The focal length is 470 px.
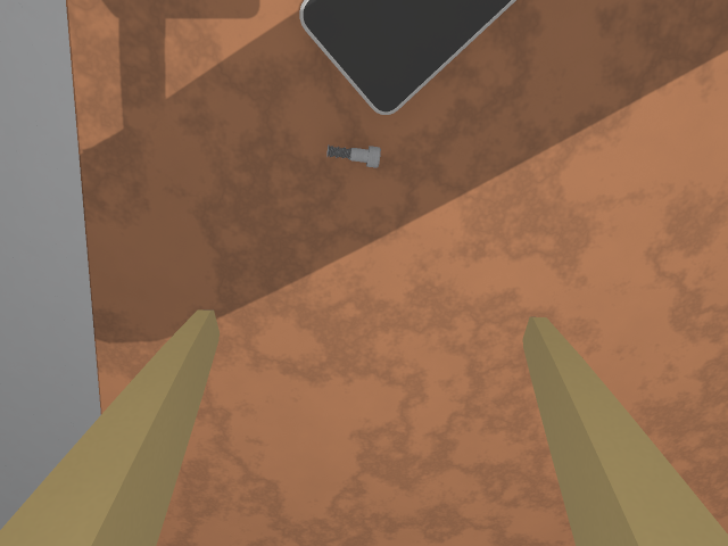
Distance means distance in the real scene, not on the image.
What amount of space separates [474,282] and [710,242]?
162 mm

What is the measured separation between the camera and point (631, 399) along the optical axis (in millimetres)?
383

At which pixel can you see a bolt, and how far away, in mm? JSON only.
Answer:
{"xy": [357, 155], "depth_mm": 280}

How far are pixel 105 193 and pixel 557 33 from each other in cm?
28.9

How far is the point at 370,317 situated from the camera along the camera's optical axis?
1.128ft

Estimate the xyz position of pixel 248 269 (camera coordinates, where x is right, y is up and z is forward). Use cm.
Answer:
(-8.0, 0.3, 32.4)

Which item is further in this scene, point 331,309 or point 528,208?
point 331,309

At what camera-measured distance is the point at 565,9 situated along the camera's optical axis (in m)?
0.256

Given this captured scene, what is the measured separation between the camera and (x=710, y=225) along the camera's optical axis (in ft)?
1.032

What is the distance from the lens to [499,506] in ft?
1.448

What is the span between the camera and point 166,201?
0.302 metres

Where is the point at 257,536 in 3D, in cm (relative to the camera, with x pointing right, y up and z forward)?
(-10.4, -25.7, 45.6)

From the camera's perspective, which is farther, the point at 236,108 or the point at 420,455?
the point at 420,455

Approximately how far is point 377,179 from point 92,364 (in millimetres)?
1548

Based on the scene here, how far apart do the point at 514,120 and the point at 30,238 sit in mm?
1458

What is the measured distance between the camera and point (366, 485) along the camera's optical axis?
42.5 centimetres

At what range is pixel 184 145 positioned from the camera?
0.937 ft

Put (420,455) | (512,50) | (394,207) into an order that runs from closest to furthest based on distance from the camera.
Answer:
(512,50) < (394,207) < (420,455)
